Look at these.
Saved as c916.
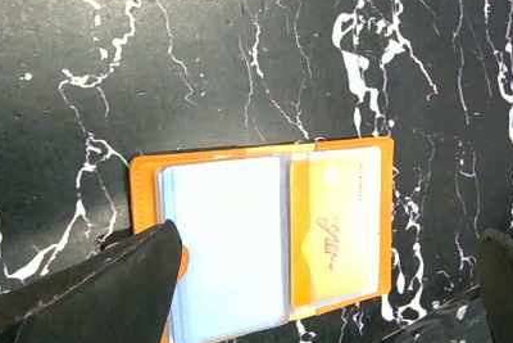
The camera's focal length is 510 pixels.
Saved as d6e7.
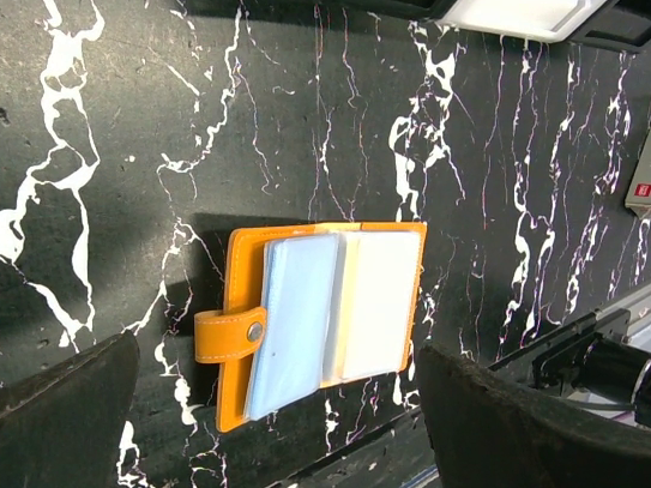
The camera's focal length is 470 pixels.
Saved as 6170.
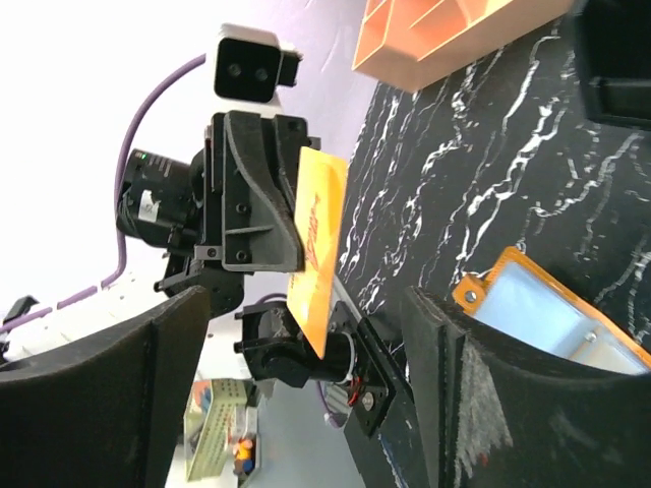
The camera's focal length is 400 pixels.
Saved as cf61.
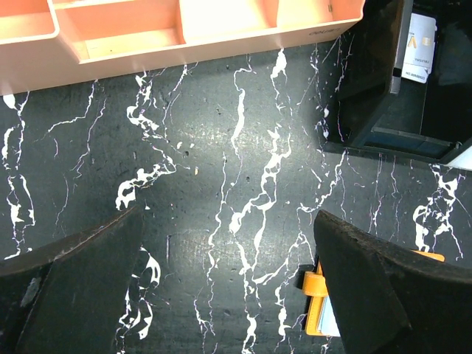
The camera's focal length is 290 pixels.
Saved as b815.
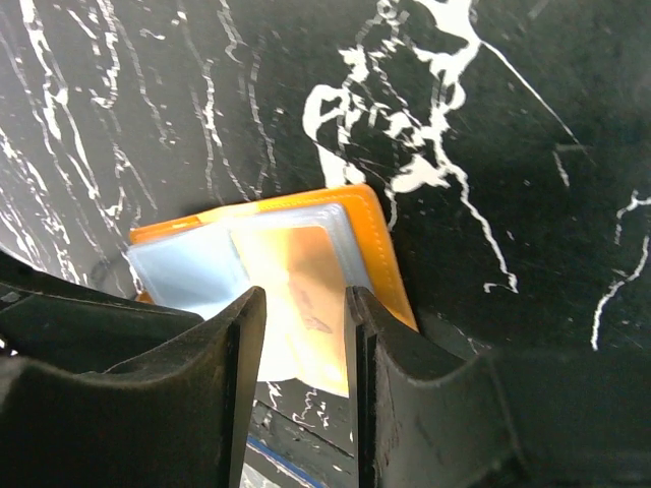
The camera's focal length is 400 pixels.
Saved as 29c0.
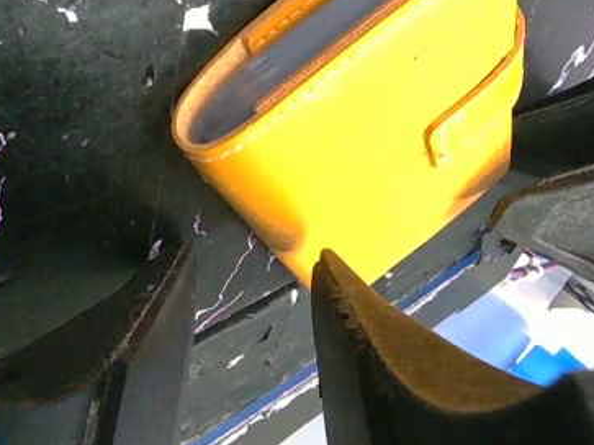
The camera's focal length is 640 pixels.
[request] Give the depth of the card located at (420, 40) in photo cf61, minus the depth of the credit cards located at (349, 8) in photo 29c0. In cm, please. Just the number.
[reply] 19.0
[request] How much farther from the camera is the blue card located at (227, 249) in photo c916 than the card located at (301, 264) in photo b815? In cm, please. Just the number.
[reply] 9.6
